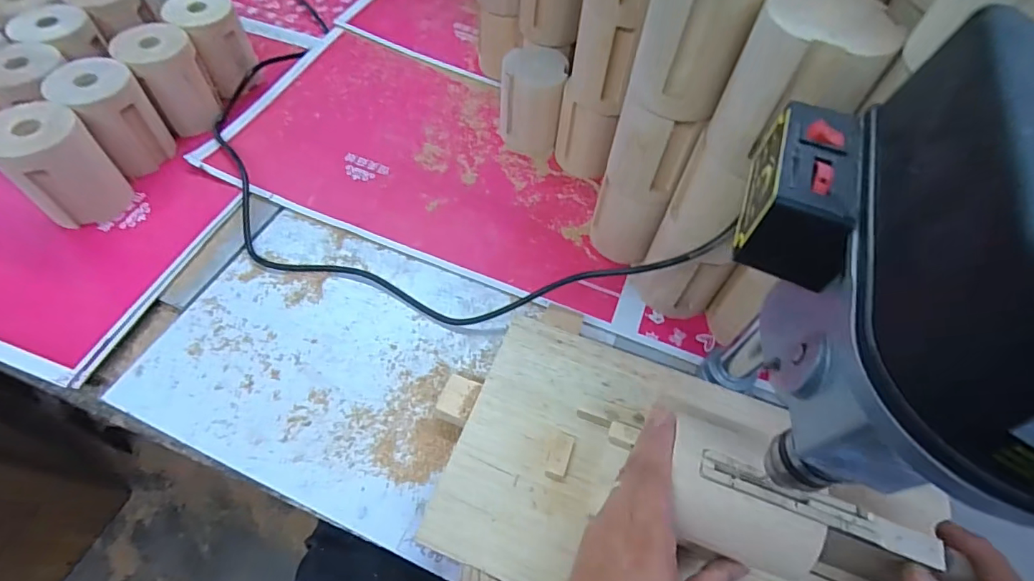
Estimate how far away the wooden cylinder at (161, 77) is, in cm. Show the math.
Endpoints: (128, 28), (210, 130)
Real size ≈ 15.5 cm
Size in the image = √((210 − 128)² + (130 − 28)²) = 131 px
Focal length ≈ 490 px
Depth = focal length × real size / size in the image = 490 × 15.5 / 131 = 58.0 cm
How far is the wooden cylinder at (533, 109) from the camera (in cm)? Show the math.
Endpoints: (540, 45), (518, 153)
Real size ≈ 13.5 cm
Size in the image = √((540 − 518)² + (153 − 45)²) = 110 px
Depth = focal length × real size / size in the image = 490 × 13.5 / 110 = 60.1 cm
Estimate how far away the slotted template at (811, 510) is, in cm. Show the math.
Endpoints: (700, 460), (951, 563)
Real size ≈ 17.0 cm
Size in the image = √((951 − 700)² + (563 − 460)²) = 271 px
Depth = focal length × real size / size in the image = 490 × 17.0 / 271 = 30.7 cm
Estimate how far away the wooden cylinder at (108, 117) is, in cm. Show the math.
Endpoints: (66, 63), (167, 160)
Real size ≈ 15.5 cm
Size in the image = √((167 − 66)² + (160 − 63)²) = 140 px
Depth = focal length × real size / size in the image = 490 × 15.5 / 140 = 54.2 cm
